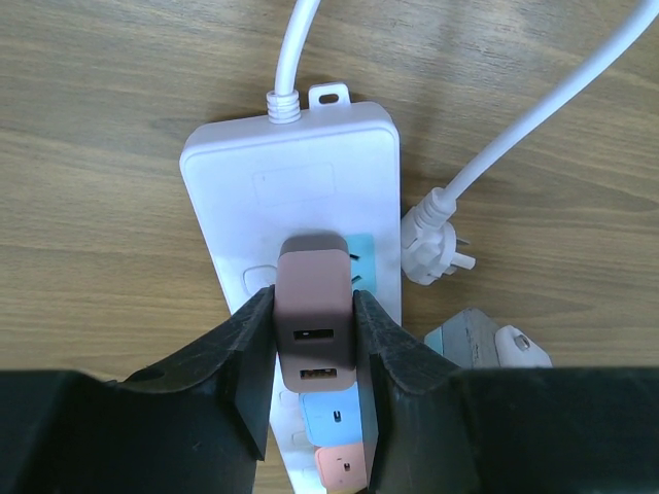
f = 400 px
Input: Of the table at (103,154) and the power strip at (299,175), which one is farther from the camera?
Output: The table
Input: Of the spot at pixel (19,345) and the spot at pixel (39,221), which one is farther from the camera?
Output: The spot at pixel (19,345)
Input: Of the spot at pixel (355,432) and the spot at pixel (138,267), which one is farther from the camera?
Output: The spot at pixel (138,267)
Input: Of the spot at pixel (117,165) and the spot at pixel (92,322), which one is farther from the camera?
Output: The spot at pixel (92,322)
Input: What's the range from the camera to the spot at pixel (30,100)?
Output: ~158mm
